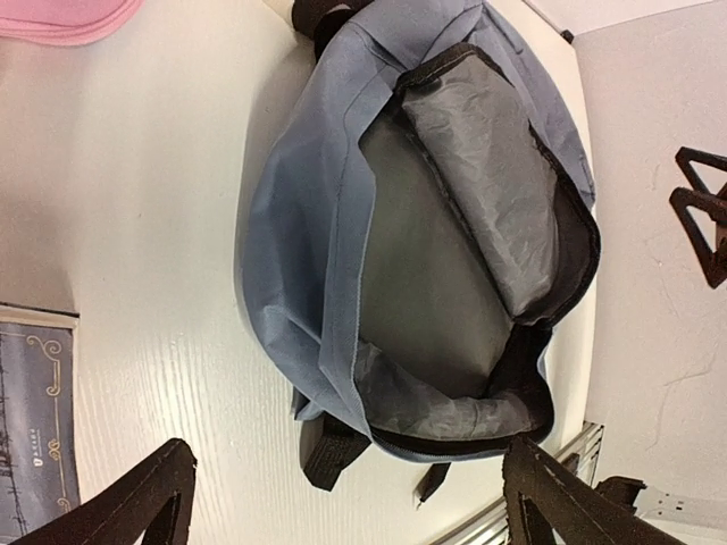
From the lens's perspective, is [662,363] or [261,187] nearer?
[261,187]

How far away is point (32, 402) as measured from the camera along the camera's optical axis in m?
0.14

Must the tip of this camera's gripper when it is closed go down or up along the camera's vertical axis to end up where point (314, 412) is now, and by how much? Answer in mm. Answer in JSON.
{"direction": "down", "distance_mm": 48}

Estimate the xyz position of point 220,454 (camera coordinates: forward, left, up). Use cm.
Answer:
(21.9, 8.5, -12.2)

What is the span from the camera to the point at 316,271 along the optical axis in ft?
0.68

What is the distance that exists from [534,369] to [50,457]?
36.9 centimetres

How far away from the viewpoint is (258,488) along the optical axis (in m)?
0.23

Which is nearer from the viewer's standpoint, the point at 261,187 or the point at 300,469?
the point at 261,187

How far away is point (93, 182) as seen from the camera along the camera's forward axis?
176 mm

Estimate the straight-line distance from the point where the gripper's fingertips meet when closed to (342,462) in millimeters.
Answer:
189

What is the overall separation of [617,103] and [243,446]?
73.9 centimetres

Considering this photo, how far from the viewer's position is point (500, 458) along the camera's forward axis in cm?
40.7

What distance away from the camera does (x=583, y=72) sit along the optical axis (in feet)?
1.89

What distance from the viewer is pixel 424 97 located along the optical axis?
23.5 centimetres

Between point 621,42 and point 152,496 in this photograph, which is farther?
point 621,42

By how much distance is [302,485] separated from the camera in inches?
9.94

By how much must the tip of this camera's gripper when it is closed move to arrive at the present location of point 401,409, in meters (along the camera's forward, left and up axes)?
(0.104, -0.025, -0.026)

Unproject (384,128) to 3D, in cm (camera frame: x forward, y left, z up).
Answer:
(27.4, -2.3, 10.1)

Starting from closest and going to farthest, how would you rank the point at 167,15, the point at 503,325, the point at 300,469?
the point at 167,15
the point at 300,469
the point at 503,325

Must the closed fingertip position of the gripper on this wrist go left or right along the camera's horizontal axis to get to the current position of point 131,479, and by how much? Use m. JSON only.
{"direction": "left", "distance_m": 0.049}

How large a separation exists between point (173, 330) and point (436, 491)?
0.983 ft

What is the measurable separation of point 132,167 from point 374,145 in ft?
0.54

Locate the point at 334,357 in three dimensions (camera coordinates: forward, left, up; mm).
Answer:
(171, 9, -41)

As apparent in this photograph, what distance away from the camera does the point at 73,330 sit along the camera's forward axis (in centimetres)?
14.2

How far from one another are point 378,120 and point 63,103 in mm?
214

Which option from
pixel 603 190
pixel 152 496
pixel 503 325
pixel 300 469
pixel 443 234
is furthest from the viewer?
pixel 603 190

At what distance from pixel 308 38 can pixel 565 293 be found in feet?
1.06
